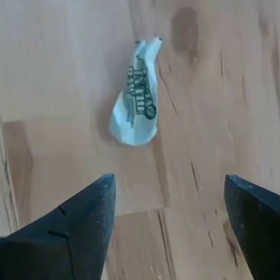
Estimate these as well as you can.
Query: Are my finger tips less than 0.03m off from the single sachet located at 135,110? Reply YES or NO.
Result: NO
